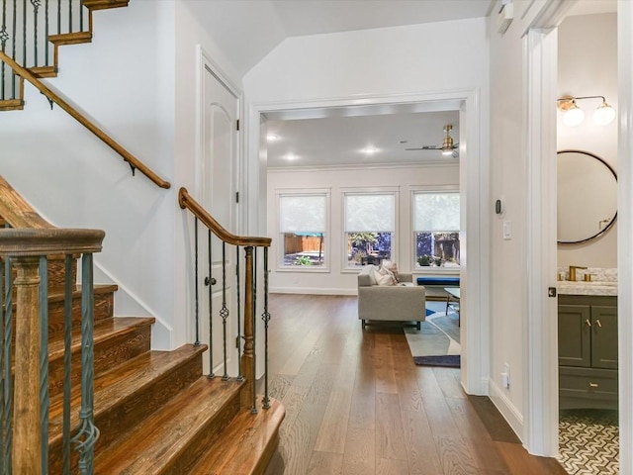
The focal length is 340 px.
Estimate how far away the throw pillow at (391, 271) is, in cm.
553.5
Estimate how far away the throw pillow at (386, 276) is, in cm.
494.9
